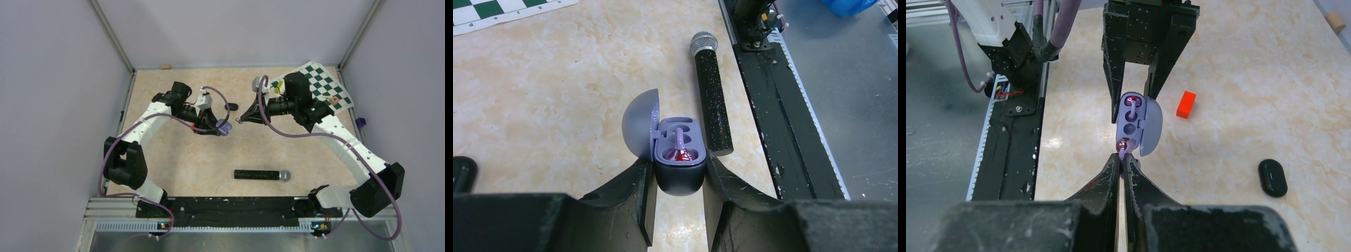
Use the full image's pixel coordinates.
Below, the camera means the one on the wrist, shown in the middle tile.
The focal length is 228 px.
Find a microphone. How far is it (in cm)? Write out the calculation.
Position in the image: (713, 100)
Opposite edges: (700, 95), (723, 91)
Apparent span = sqrt((723 - 700)^2 + (95 - 91)^2) = 23 px
Actual span ≈ 3.8 cm
Depth = focal length * actual span / apparent span = 228 * 3.8 / 23 = 37.7 cm
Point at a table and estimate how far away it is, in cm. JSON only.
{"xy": [558, 94], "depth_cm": 35.4}
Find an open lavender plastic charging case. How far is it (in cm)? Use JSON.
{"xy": [680, 181], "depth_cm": 11.0}
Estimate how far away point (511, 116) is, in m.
0.326
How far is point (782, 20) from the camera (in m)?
0.537
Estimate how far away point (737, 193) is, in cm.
7.9
